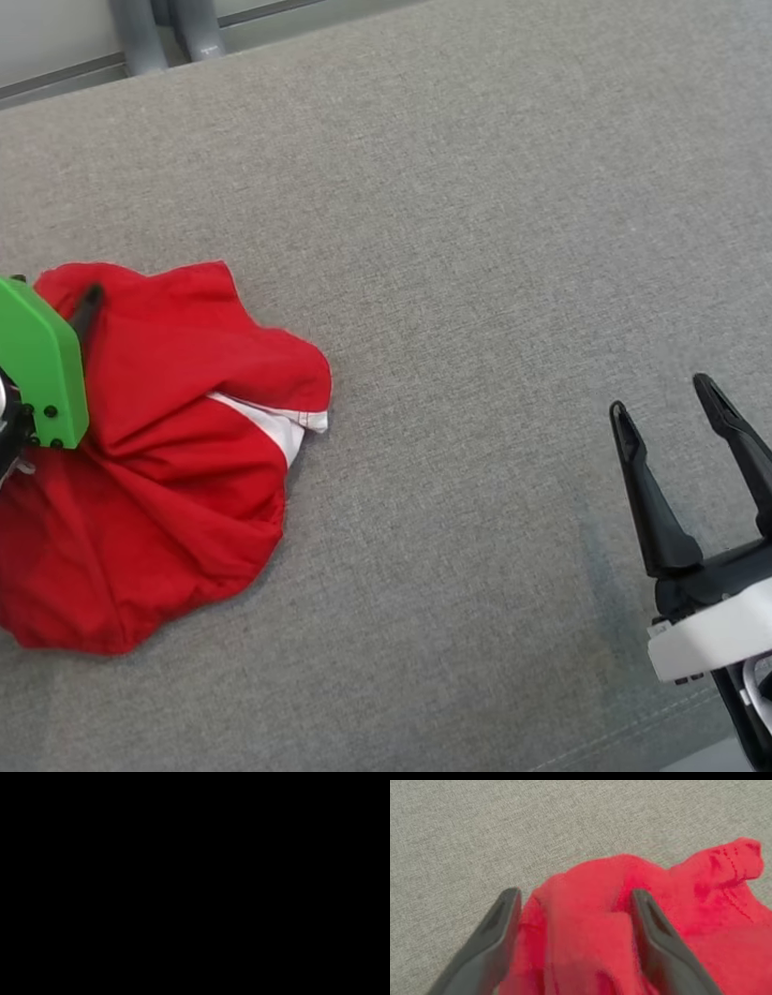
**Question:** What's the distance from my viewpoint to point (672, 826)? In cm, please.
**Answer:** 17.6cm

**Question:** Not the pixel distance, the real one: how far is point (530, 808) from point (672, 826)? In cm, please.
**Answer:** 8.6cm

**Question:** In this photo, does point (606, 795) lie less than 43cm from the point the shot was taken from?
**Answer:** yes

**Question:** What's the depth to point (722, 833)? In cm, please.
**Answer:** 18.0cm

